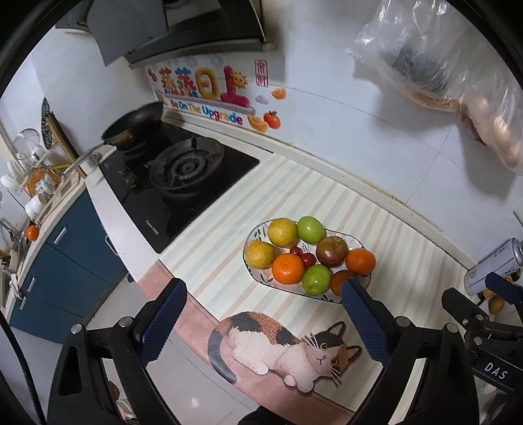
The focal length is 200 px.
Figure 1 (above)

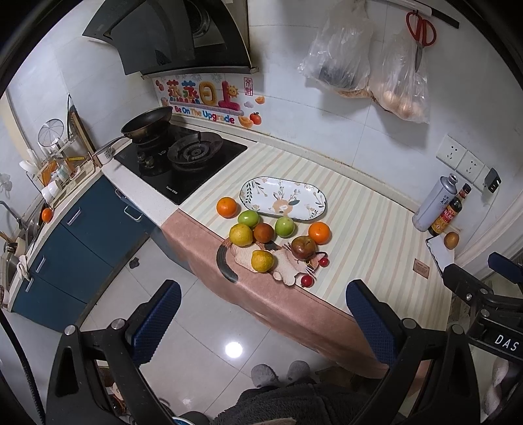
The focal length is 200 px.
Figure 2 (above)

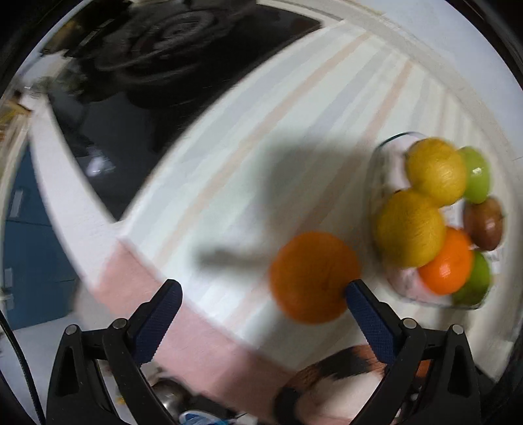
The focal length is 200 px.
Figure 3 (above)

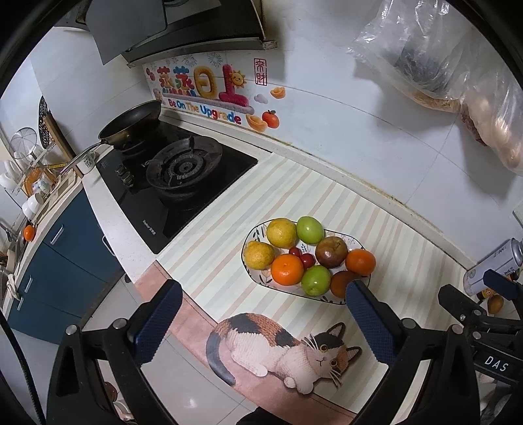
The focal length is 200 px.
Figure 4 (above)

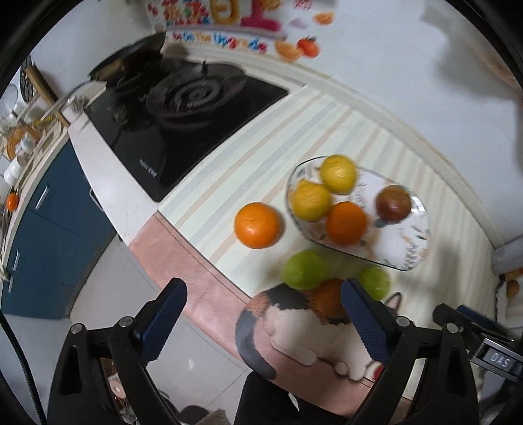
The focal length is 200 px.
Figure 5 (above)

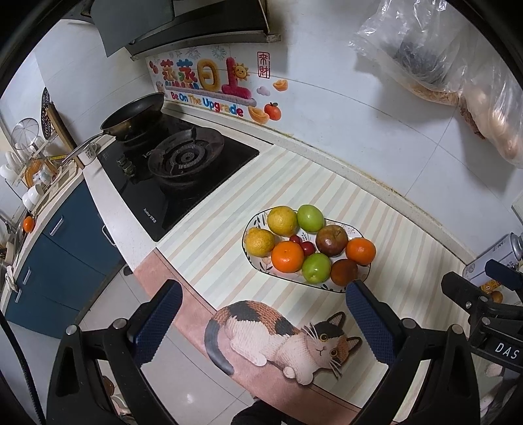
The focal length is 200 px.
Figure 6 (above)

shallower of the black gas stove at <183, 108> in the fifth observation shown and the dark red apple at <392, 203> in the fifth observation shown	the dark red apple
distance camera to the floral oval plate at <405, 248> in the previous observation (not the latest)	28.7cm
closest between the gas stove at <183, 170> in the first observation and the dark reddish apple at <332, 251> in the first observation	the dark reddish apple
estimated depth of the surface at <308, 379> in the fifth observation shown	23.0cm
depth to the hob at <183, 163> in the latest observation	56.8cm
